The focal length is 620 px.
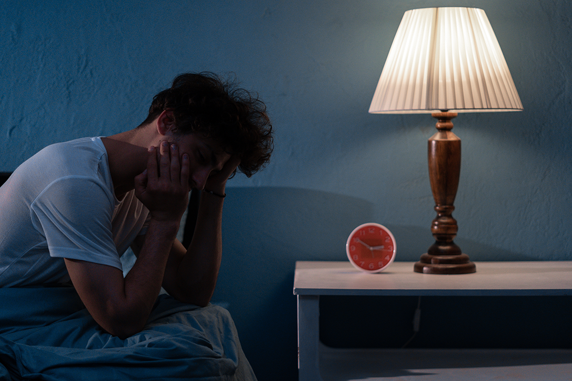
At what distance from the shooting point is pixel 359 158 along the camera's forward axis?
73.3 inches

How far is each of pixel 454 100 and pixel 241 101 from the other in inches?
20.9

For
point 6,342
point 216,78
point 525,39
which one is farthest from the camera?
point 525,39

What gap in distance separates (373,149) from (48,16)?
105 cm

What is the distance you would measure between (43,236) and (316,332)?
625 millimetres

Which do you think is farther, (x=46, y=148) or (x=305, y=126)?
(x=305, y=126)

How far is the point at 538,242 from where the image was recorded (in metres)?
1.85

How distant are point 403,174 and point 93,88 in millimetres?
964

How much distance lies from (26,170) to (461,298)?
4.24ft

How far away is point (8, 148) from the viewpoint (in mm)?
1883

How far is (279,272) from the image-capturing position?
189cm

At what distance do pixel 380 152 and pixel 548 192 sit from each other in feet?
1.67

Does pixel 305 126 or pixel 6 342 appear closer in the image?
pixel 6 342

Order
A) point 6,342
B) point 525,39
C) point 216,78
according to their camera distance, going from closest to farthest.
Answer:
point 6,342
point 216,78
point 525,39

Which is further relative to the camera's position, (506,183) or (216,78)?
(506,183)

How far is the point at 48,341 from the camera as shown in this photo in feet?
3.65

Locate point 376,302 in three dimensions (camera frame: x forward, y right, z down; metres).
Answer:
(1.89, 0.28, 0.34)

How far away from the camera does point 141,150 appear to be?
4.15ft

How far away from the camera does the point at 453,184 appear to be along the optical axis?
164cm

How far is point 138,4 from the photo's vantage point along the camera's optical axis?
72.9 inches

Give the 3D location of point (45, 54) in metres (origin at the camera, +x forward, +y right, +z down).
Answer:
(1.87, -0.72, -0.41)

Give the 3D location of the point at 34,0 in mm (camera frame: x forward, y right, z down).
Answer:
(1864, -751, -567)

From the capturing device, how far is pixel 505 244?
6.10 ft
